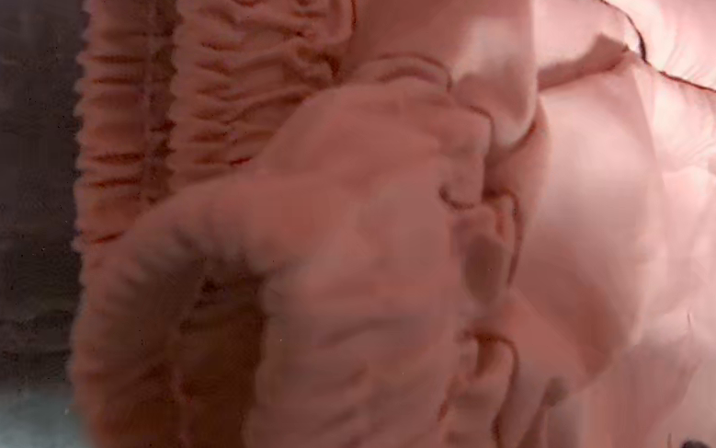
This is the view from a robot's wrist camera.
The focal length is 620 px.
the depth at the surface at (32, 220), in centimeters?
11.7 cm.

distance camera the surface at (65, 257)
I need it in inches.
Approximately 4.8 in.

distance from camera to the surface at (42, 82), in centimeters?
11.3 cm, roughly.

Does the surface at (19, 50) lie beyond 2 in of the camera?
yes

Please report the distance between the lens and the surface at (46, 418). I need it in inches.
It's roughly 5.0 in from the lens.

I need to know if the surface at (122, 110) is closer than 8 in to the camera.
yes

